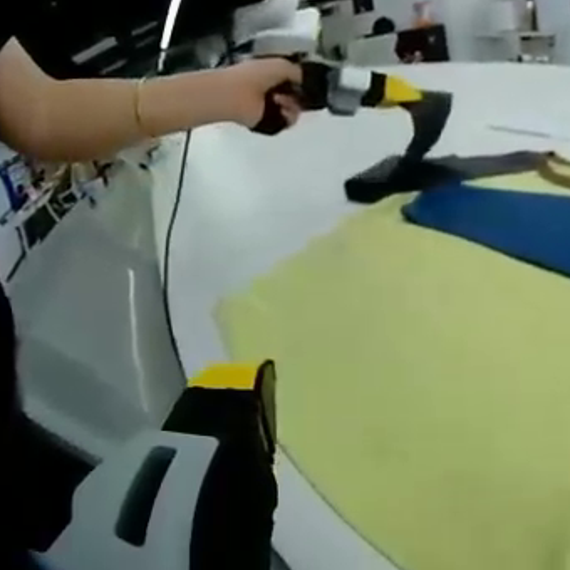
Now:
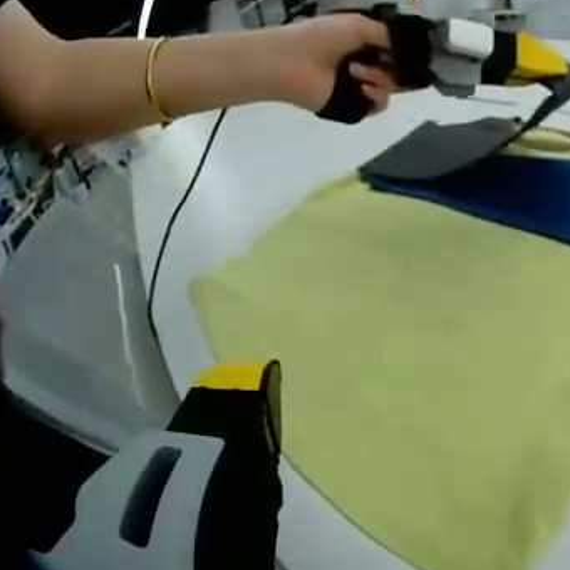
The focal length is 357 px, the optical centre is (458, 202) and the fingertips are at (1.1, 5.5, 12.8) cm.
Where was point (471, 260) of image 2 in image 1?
[501, 299]
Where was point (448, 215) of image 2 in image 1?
[479, 251]
